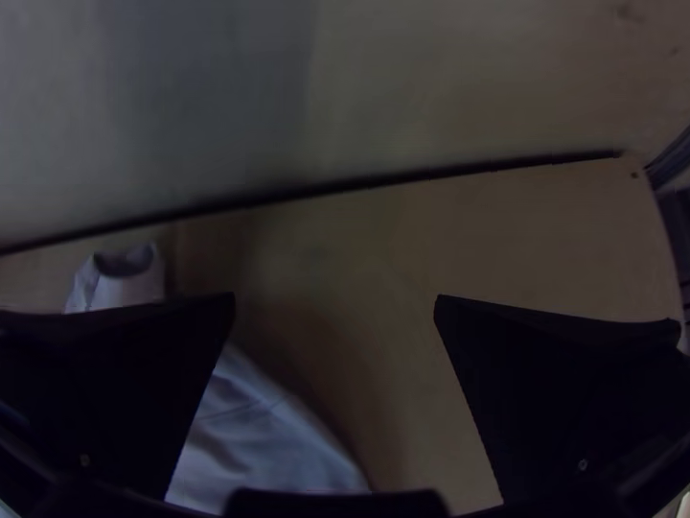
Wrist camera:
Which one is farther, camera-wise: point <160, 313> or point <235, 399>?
Point <235, 399>.

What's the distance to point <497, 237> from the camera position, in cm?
20.6 centimetres.

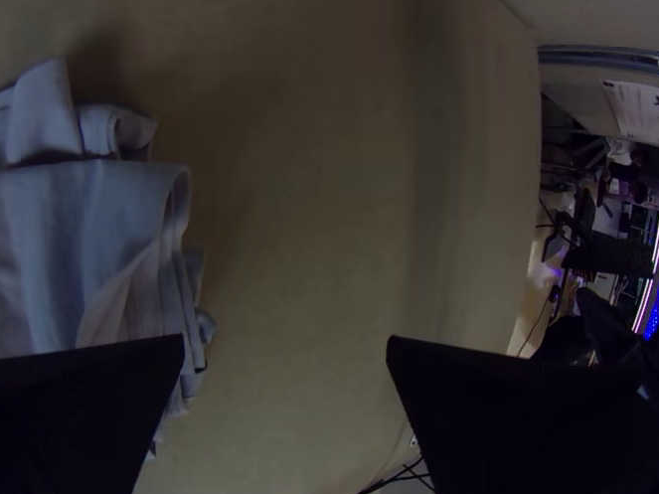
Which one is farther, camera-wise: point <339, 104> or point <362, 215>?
Point <362, 215>.

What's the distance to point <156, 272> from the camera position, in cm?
16.2 centimetres.

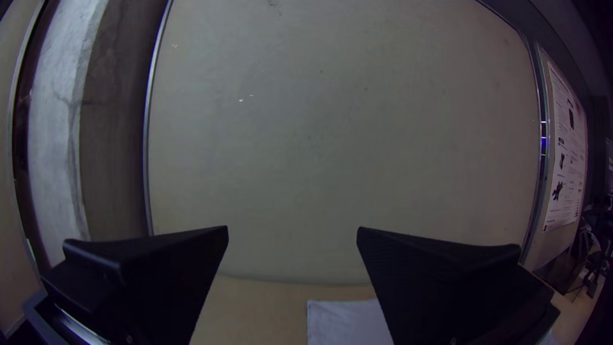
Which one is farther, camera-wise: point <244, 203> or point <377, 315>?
Point <244, 203>.

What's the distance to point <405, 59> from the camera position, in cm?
47.4 centimetres.

